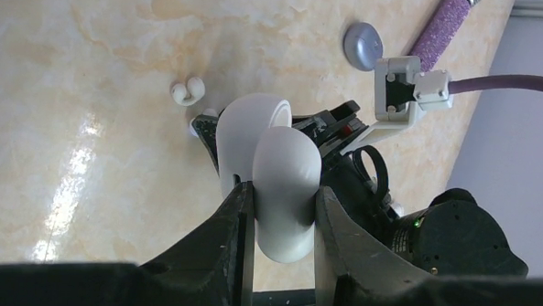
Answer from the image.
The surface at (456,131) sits eighty-four centimetres from the camera.
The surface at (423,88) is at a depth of twenty-three centimetres.
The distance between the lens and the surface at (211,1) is thirty-two centimetres.
